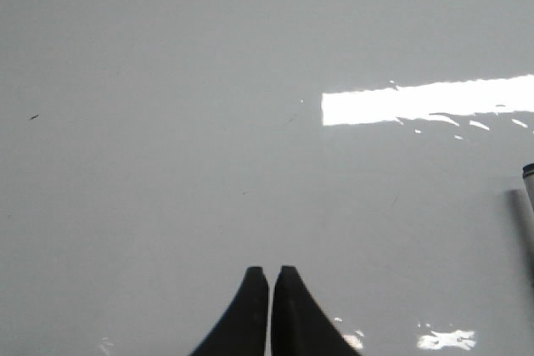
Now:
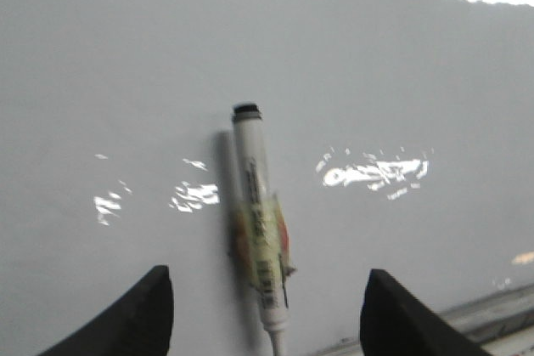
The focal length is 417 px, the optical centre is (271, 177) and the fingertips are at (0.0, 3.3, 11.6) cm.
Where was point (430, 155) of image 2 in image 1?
out of view
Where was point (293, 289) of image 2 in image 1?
out of view
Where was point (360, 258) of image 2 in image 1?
out of view
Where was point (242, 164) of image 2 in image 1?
out of view
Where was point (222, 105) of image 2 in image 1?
[510, 171]
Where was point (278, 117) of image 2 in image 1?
out of view
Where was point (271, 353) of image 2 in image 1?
out of view
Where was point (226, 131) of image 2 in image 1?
[515, 189]
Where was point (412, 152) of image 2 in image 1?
out of view
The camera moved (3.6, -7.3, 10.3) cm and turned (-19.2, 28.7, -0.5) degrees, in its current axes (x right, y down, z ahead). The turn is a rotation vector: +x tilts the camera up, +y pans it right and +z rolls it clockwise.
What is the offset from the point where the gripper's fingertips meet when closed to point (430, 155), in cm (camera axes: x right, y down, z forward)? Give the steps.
Match in image 1: out of view, so can't triangulate
Depth by eye ≈ 28.2 cm
Right of the camera ≈ 10.6 cm
Down from the camera ≈ -1.5 cm
Offset = (right, down, depth) - fingertips = (10.6, -1.5, 28.2) - (0.0, 3.3, 11.6) = (10.6, -4.8, 16.6) cm
Between the fingers? no
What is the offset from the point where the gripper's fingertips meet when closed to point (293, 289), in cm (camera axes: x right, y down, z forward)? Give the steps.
Match in image 1: out of view, so can't triangulate
Depth by eye ≈ 23.3 cm
Right of the camera = (x - centre x) * depth / focal length = (293 - 271) * 23.3 / 417 = 1.2 cm
Down from the camera = (y - centre y) * depth / focal length = (289 - 177) * 23.3 / 417 = 6.3 cm
Offset = (right, down, depth) - fingertips = (1.2, 6.3, 23.3) - (0.0, 3.3, 11.6) = (1.2, 3.0, 11.7) cm
Between the fingers? no
